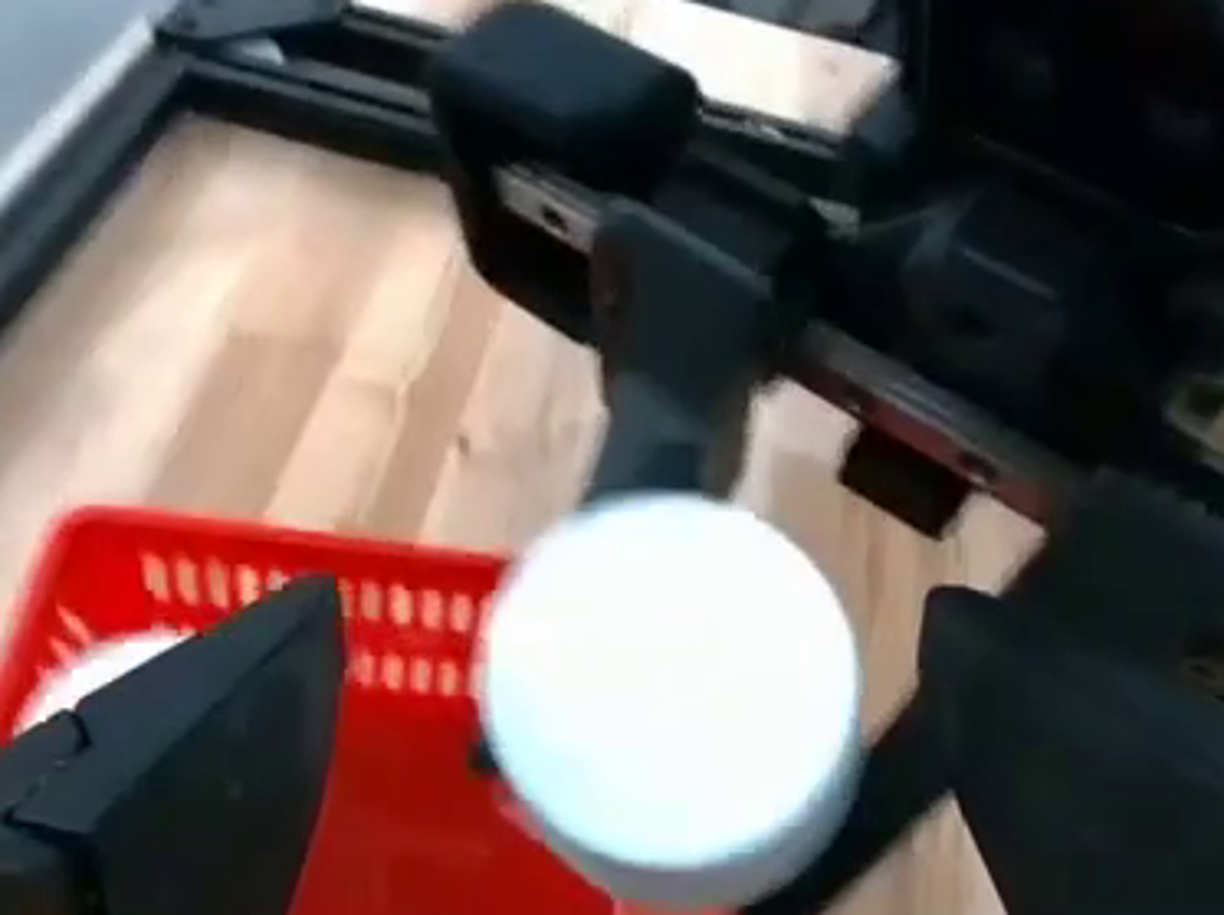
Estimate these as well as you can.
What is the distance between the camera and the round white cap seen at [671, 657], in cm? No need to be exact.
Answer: 10 centimeters
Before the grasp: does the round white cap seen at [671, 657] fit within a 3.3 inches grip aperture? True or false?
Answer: true
